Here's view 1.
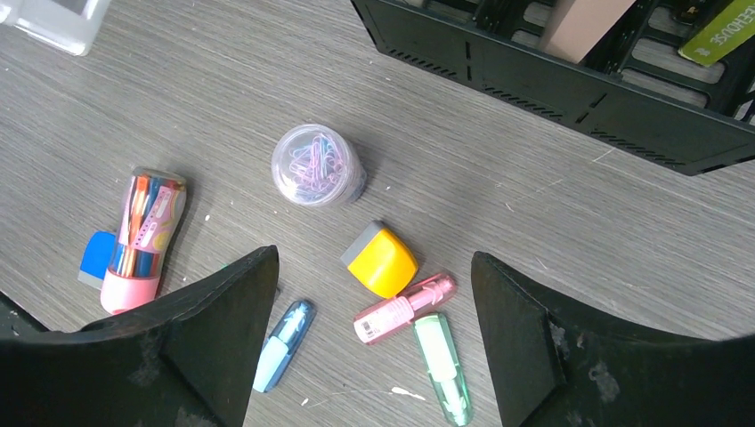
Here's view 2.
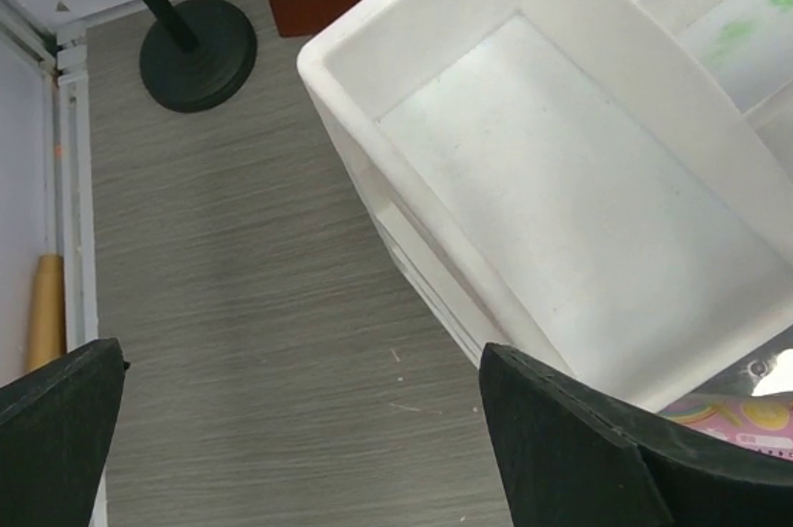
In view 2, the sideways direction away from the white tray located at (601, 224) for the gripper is left.
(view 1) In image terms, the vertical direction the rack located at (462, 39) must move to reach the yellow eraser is down.
